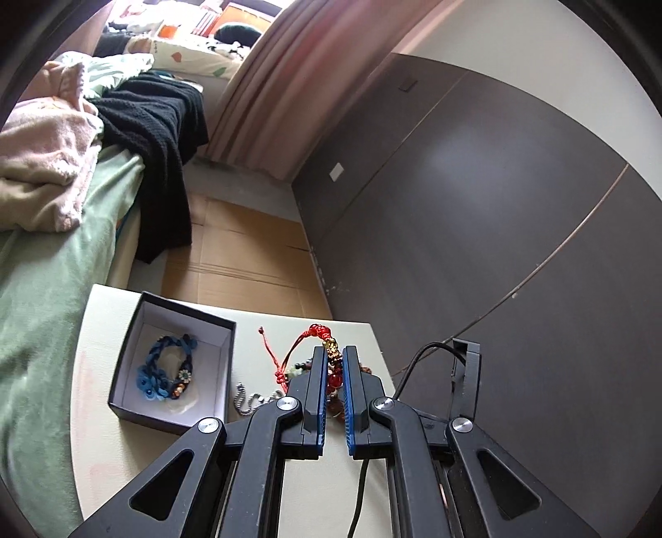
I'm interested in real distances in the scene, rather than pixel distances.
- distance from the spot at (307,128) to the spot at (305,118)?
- Close to 0.063 metres.
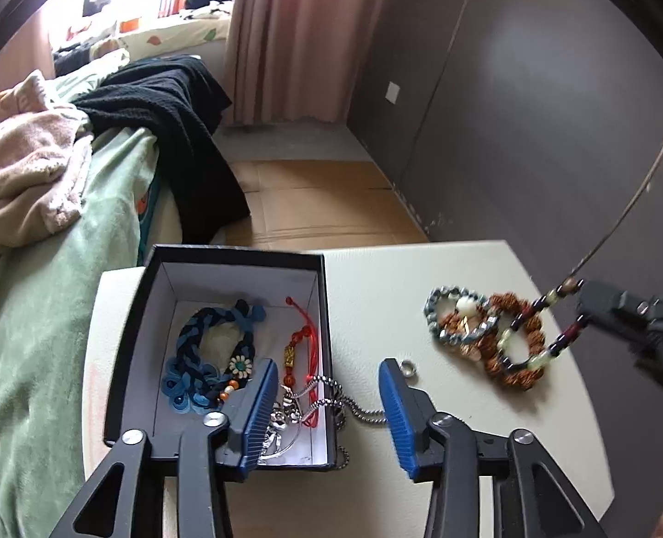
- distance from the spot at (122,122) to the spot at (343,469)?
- Close to 0.578 metres.
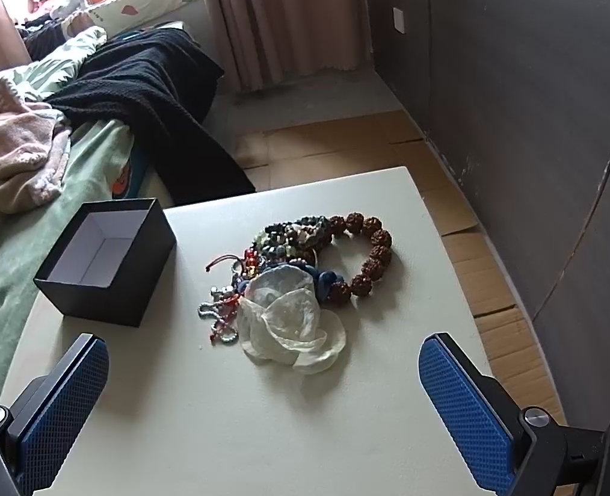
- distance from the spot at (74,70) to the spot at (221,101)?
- Close to 0.779 metres.
